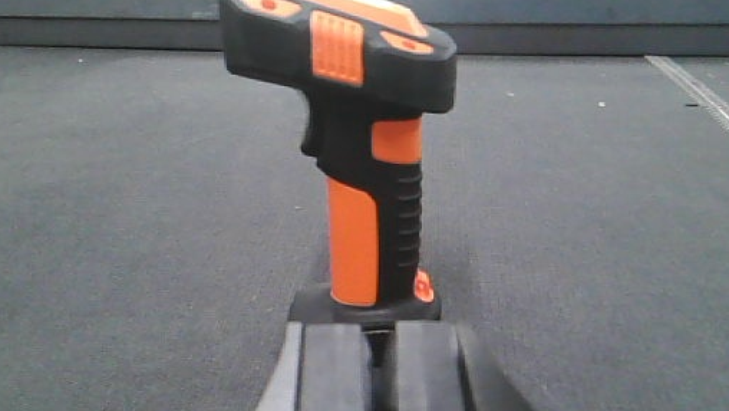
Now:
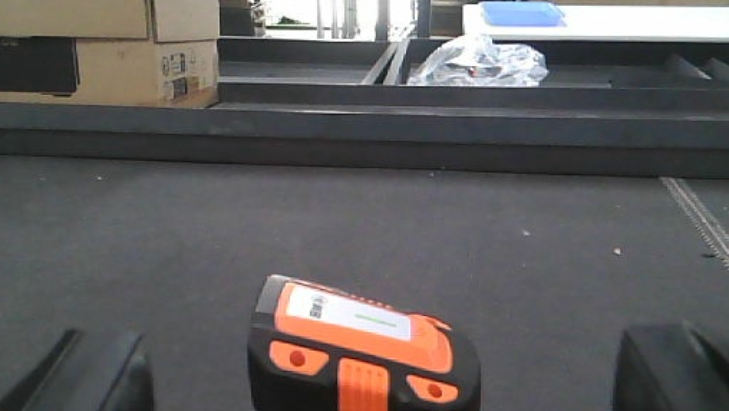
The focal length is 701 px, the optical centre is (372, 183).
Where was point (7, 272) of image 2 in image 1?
out of view
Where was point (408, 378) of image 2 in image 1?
[382, 33]
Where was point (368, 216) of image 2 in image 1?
hidden
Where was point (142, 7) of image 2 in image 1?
out of view
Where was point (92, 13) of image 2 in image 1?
out of view
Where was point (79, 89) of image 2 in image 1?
out of view
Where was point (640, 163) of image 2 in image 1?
[626, 40]
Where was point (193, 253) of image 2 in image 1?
[174, 110]
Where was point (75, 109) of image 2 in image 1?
out of view
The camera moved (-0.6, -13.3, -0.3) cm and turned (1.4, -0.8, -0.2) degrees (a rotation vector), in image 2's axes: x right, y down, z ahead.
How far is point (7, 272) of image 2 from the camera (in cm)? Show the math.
Match in image 1: out of view, so can't triangulate
Depth ≈ 71.5 cm
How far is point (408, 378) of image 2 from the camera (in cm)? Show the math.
Match in image 1: (382, 33)
Lens distortion: small
Without the rotation = (382, 33) rotated by (-1.4, 0.8, 0.2) degrees = (392, 51)
Disparity in y = 51 - 378 = -327 px
Pixels from centre = 51 - 183 = -132 px
Depth = (focal length * move down - pixels from centre * move ahead) / disparity = (701 * (-13.3) - (-132) * (-0.3)) / (-327) = (-9323.3 - 39.6) / (-327) = -9362.9 / (-327) = 28.6 cm
